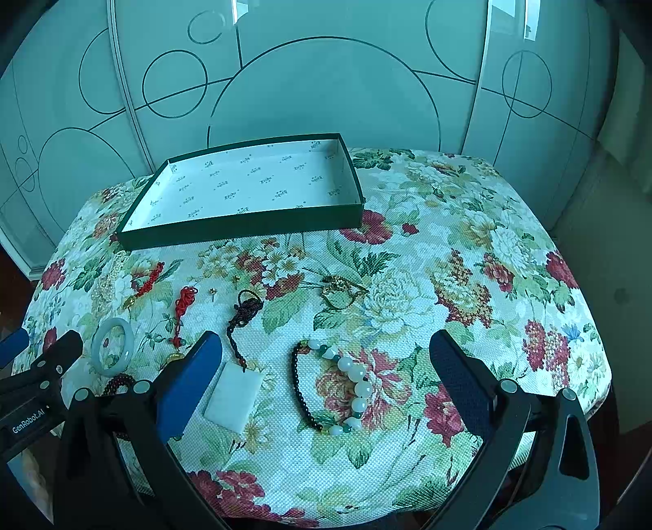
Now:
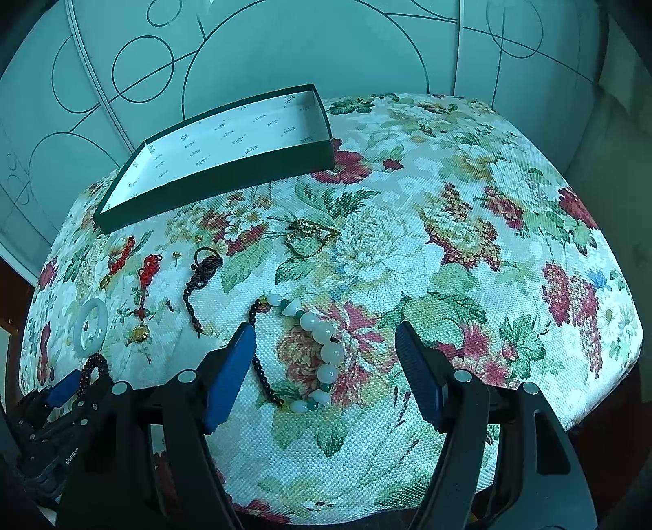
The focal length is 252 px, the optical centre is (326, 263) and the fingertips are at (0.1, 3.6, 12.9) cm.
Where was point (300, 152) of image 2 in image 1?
[334, 212]
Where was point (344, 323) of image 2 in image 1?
[371, 366]
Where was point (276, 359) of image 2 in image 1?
[316, 393]
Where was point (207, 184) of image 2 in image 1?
[244, 226]
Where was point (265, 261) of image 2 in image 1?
[303, 309]
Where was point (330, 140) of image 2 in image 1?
[361, 204]
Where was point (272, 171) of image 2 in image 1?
[306, 224]
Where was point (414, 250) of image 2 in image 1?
[425, 309]
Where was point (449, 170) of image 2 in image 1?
[456, 237]
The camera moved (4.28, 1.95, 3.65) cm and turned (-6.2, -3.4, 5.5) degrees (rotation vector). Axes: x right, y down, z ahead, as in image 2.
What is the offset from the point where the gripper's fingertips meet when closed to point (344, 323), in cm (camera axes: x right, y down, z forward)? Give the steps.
Same point in image 1: (371, 366)
Lens distortion: too large to triangulate
Estimated depth ≈ 15.7 cm
Right of the camera = (x − centre x) × depth / focal length = (344 − 326) × 15.7 / 252 = 1.1 cm
Down from the camera = (y − centre y) × depth / focal length = (323 − 263) × 15.7 / 252 = 3.7 cm
Offset = (right, down, depth) − fingertips = (1.1, 3.7, 15.7) − (0.1, 3.6, 12.9) = (1.0, 0.1, 2.8) cm
Between the fingers? no
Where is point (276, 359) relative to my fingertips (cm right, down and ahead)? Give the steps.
Same point in image 1: (316, 393)
Lens distortion: small
Corrected for the turn = (316, 393) rotated by (6.2, 3.4, -5.5) degrees = (342, 360)
Parallax in x = 342 − 276 = 66 px
Pixels from centre = 342 − 326 = 16 px
Depth = (focal length × move right − pixels from centre × move ahead) / parallax = (252 × 4.28 − 16 × 3.65) / 66 = (1078.56 − 58.4) / 66 = 1020.16 / 66 = 15.5 cm
Right of the camera ≈ -3.3 cm
Down from the camera ≈ 6.4 cm
Offset = (right, down, depth) − fingertips = (-3.3, 6.4, 15.5) − (0.1, 3.6, 12.9) = (-3.4, 2.8, 2.6) cm
Between the fingers? no
